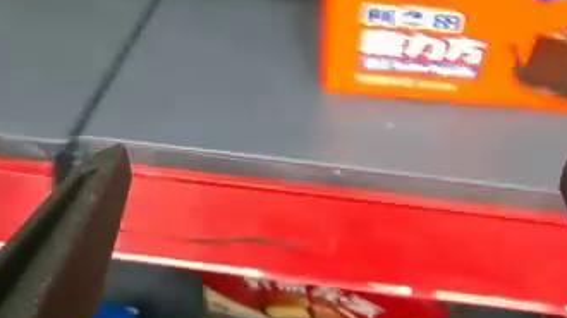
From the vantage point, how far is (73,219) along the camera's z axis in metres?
0.098

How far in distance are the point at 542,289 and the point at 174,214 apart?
0.147 meters

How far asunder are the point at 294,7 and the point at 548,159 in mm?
153

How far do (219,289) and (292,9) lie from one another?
1.311 ft

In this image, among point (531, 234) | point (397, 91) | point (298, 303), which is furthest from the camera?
point (298, 303)

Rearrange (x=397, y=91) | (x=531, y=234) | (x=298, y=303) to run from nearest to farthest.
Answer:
(x=531, y=234) < (x=397, y=91) < (x=298, y=303)

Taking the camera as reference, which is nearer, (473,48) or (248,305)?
(473,48)

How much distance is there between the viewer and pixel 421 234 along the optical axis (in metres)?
0.213

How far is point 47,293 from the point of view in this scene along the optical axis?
8.3 centimetres

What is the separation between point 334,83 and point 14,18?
0.170 metres

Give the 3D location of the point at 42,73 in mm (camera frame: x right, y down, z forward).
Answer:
(-110, -39, 262)

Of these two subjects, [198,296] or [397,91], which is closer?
[397,91]

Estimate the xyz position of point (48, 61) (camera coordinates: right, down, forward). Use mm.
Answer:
(-109, -46, 268)

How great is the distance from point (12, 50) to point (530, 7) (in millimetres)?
232

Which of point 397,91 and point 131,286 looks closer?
point 397,91

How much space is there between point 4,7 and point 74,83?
81mm

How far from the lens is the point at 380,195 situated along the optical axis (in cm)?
21.5

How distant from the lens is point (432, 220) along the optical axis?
21.2 cm

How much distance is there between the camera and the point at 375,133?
236 mm

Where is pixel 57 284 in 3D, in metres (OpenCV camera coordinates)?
(-0.034, 0.019, 0.087)

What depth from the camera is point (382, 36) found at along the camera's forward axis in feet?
0.755

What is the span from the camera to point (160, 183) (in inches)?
8.84

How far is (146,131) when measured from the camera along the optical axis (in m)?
0.235
